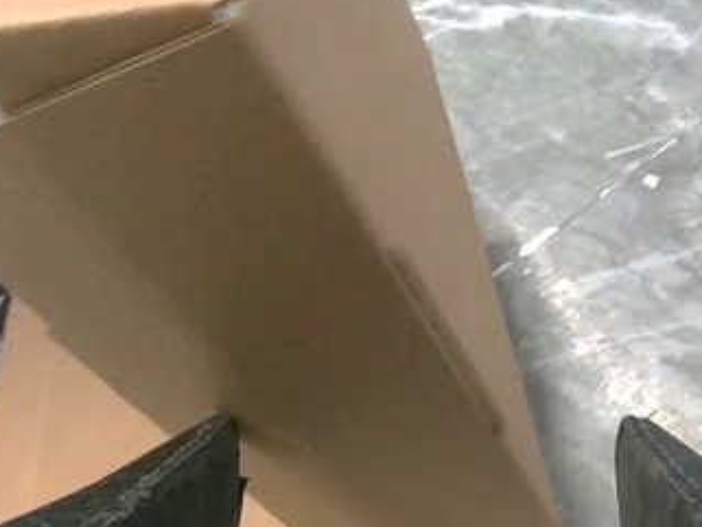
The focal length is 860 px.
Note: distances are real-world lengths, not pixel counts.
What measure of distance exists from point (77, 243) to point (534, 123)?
286 mm

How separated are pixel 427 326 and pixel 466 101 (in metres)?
0.278

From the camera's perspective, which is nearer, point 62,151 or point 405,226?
point 62,151

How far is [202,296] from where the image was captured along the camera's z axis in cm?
12.5

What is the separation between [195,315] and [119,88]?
3.9 centimetres

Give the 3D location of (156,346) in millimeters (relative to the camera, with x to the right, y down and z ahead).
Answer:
(-30, 13, 136)

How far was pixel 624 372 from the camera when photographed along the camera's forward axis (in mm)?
306

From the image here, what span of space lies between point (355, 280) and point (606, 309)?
21.9 cm

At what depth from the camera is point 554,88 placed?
0.378m

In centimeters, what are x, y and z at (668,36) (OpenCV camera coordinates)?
(13.8, -9.9, 36.7)

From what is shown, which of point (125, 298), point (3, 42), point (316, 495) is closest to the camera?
point (3, 42)

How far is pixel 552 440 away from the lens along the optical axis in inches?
12.01

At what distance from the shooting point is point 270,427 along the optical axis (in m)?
0.151

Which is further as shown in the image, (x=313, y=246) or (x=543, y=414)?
(x=543, y=414)

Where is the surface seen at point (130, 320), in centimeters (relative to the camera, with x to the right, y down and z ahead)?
(-3.2, 0.9, 13.2)

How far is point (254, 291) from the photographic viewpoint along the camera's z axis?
0.124 meters

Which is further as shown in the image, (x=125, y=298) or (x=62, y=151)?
(x=125, y=298)

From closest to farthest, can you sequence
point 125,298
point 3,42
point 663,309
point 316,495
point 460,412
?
point 3,42 → point 125,298 → point 460,412 → point 316,495 → point 663,309

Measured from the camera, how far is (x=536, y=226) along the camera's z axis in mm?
349

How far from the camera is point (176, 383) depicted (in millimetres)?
145

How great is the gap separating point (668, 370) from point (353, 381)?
0.197 m

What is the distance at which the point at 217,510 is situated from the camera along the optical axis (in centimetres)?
13.3

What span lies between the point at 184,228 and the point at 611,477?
22.3 centimetres
